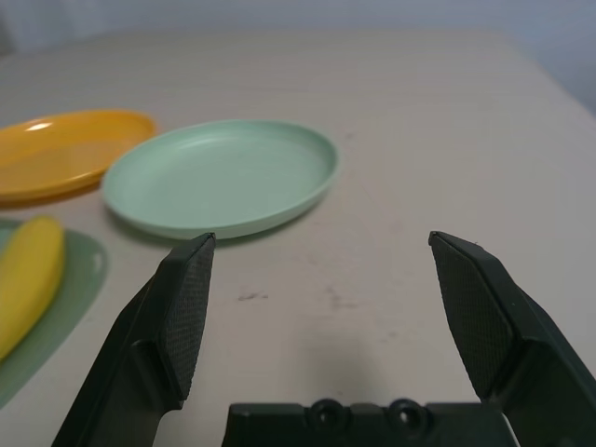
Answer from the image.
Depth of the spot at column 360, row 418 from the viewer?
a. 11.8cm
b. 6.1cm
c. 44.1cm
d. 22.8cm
b

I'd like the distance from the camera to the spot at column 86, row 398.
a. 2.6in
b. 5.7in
a

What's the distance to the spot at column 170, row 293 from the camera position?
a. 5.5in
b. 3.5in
b

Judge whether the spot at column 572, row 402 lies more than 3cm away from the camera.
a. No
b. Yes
b

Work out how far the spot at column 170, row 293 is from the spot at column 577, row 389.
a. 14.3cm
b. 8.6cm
b

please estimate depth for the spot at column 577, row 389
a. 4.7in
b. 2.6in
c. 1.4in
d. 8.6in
b

